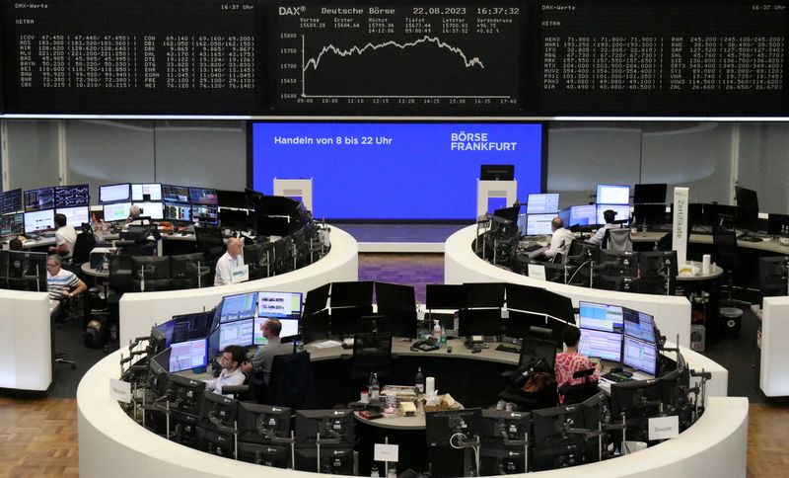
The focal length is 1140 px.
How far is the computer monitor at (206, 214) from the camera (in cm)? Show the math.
Endpoints: (191, 214), (218, 214)
Physical size ≈ 36.1 cm
Apparent size = 218 - 191 = 27 px
Depth = focal length × physical size / apparent size = 1140 × 36.1 / 27 = 1524.2 cm
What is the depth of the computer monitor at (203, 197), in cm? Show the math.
Endpoints: (189, 195), (217, 197)
Physical size ≈ 38.0 cm
Apparent size = √((217 - 189)² + (197 - 195)²) = 28 px
Depth = focal length × physical size / apparent size = 1140 × 38.0 / 28 = 1547.1 cm
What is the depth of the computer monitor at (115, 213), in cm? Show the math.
Endpoints: (102, 209), (132, 206)
Physical size ≈ 40.4 cm
Apparent size = √((132 - 102)² + (209 - 206)²) = 30 px
Depth = focal length × physical size / apparent size = 1140 × 40.4 / 30 = 1535.2 cm
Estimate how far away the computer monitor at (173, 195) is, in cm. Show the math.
Endpoints: (161, 193), (189, 194)
Physical size ≈ 37.2 cm
Apparent size = √((189 - 161)² + (194 - 193)²) = 28 px
Depth = focal length × physical size / apparent size = 1140 × 37.2 / 28 = 1514.6 cm
